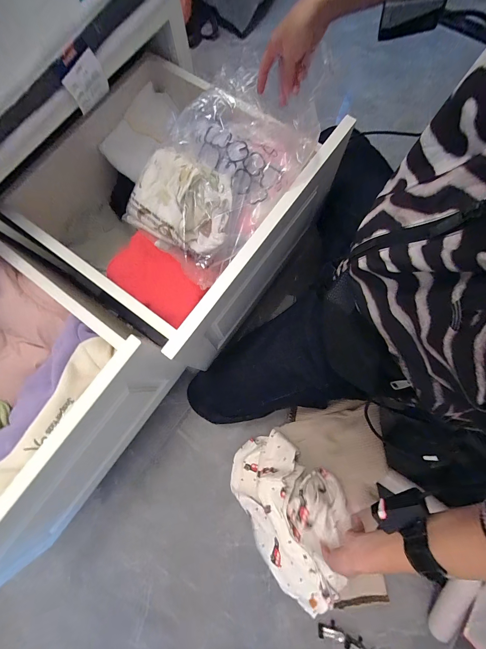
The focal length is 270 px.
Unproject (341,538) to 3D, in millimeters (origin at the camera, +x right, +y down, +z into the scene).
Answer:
(195, 423, 532)

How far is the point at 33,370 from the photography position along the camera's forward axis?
490 millimetres

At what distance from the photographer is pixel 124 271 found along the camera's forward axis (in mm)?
488

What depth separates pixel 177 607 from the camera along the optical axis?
63.2 centimetres

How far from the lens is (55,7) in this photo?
0.447 metres

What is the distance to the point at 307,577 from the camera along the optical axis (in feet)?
1.688

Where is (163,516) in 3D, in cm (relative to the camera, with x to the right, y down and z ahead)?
(-20.1, 48.7, 68.1)

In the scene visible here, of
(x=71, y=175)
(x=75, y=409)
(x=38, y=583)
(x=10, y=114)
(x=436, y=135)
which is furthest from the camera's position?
(x=38, y=583)

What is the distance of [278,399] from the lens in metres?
0.532

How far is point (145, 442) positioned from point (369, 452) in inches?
21.86

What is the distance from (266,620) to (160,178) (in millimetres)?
949

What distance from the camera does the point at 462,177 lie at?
196mm

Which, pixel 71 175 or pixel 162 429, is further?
pixel 162 429

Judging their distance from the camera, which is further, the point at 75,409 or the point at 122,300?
the point at 122,300

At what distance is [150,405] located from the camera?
57.0 centimetres

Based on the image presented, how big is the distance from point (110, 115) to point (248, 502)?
0.886 metres

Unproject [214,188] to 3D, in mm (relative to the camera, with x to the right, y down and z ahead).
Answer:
(-49, -232, 459)

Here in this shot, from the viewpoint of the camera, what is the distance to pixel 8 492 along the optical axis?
32.8 cm

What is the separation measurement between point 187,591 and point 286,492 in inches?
14.29

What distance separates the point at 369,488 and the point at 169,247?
0.636m

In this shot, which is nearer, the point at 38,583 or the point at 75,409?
the point at 75,409

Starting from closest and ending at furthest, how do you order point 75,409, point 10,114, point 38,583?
1. point 75,409
2. point 10,114
3. point 38,583

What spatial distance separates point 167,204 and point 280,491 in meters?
0.596
